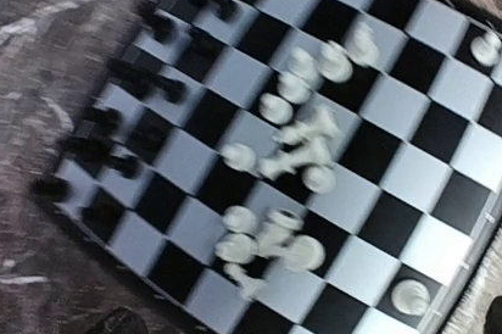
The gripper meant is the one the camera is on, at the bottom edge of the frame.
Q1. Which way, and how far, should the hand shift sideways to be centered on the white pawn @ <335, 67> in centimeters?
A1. right 1.4

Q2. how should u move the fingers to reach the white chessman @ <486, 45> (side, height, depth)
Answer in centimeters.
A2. right 11.1; up 2.4; forward 18.4

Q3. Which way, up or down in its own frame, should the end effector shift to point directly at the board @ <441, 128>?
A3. down

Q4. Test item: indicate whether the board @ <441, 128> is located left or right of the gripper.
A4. right

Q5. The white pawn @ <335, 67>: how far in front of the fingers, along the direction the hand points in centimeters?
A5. 17.9

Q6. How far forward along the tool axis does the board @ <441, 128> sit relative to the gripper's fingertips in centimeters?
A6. 15.7

